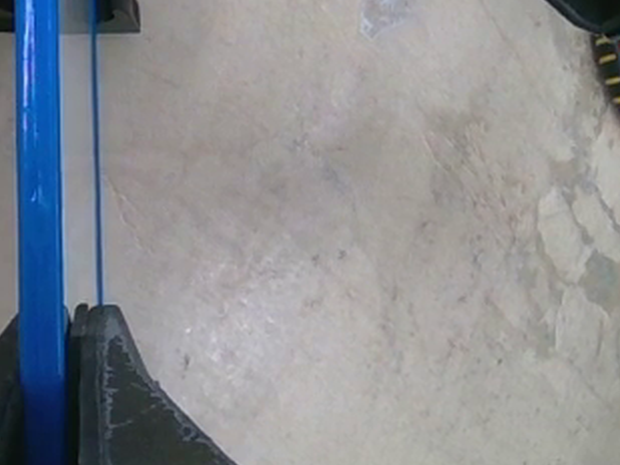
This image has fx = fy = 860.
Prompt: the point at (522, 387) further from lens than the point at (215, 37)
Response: yes

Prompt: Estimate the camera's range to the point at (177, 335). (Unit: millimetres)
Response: 341

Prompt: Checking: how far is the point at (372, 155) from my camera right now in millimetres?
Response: 391

